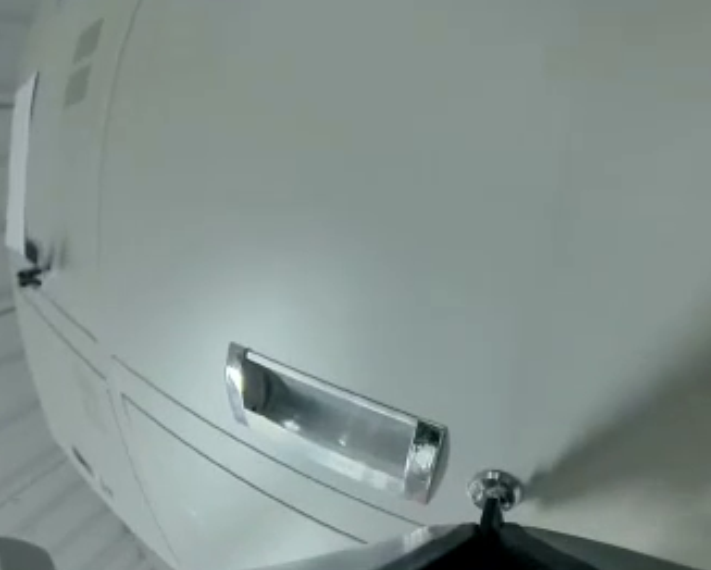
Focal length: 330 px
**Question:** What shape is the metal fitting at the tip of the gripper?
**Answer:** It is round.

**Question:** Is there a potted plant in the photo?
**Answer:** No, there is no potted plant in view.

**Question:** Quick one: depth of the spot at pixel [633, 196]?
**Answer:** I'd estimate 72 millimetres.

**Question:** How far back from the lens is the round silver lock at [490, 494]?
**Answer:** That's 100 millimetres.

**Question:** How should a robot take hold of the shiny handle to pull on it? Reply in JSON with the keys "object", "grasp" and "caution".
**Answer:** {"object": "shiny handle", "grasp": "hold it around the middle, between its two ends", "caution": "pull gently and stop if it resists, as the door may be locked"}

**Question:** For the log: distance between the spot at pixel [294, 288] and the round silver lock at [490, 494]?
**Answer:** Looks like 112 millimetres.

